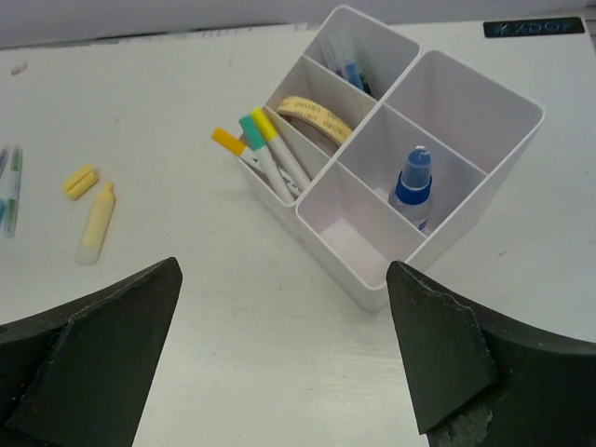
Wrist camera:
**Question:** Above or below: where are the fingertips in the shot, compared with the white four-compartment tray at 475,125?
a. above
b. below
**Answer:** b.

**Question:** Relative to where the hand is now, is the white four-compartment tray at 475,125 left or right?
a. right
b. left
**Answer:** a.

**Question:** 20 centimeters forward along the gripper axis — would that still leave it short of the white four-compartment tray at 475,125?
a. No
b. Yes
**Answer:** a.

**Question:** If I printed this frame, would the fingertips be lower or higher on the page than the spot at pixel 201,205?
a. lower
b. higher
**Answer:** a.

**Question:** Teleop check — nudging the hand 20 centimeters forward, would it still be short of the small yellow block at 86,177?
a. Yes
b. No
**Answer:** a.

